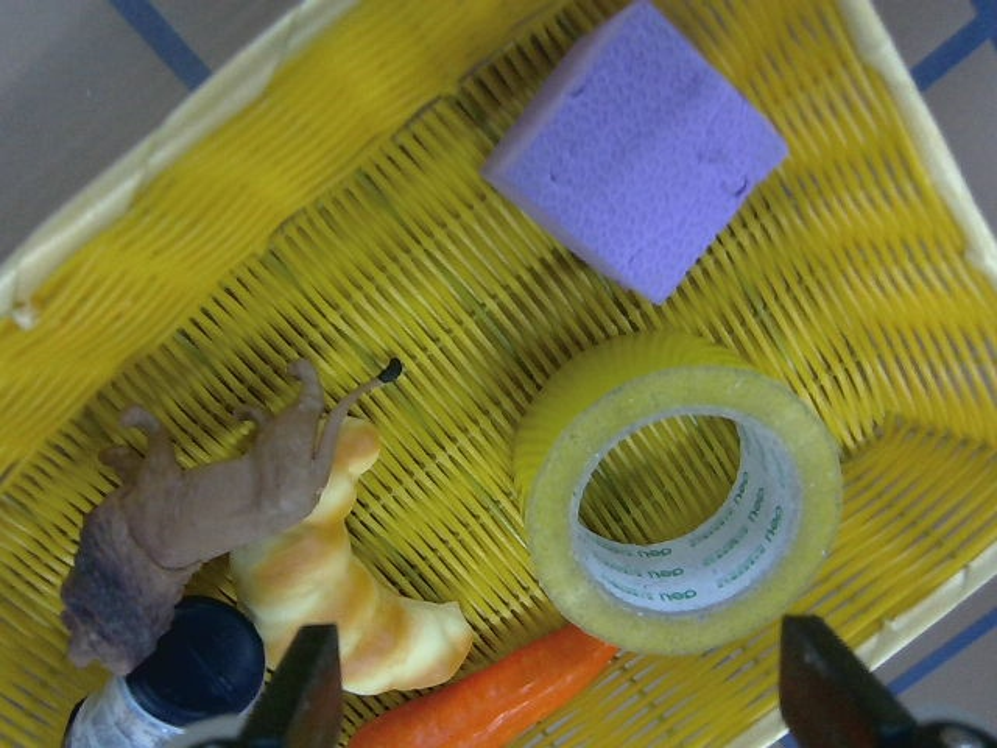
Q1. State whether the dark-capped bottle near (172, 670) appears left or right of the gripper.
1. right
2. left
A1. 2

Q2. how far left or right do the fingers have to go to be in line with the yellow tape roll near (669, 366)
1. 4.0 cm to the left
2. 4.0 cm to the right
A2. 2

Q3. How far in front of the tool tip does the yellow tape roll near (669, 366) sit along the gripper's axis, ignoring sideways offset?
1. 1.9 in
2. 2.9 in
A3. 2

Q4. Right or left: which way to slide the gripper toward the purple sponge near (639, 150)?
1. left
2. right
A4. 2

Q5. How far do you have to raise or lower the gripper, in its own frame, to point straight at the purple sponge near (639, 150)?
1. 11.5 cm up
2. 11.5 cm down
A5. 1

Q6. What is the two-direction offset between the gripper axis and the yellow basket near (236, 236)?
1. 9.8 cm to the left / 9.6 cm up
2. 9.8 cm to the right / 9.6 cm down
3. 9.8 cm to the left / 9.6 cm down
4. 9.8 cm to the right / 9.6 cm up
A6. 1

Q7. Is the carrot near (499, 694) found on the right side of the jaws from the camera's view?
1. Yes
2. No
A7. 2

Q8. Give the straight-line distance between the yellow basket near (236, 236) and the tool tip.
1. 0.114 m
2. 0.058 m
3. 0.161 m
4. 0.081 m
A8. 3

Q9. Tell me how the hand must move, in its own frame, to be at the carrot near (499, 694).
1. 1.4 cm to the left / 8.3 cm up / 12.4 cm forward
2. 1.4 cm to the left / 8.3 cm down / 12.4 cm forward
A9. 2

